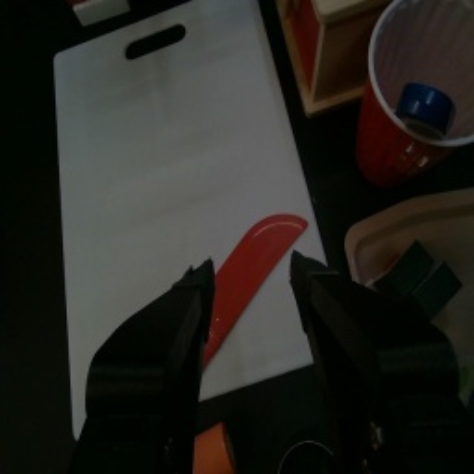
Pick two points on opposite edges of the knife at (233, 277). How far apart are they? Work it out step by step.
True span ≈ 3.8 cm
Edge pixels: (221, 269), (254, 292)
Apparent span = √((254 - 221)² + (292 - 269)²) = 40 px
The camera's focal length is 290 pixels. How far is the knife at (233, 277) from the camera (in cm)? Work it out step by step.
Distance = focal length × true span / apparent span = 290 × 3.8 / 40 = 27.6 cm
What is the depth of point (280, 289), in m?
0.282
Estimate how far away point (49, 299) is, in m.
0.305
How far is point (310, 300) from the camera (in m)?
0.119
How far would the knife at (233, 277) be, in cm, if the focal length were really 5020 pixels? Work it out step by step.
Distance = focal length × true span / apparent span = 5020 × 3.8 / 40 = 476.9 cm
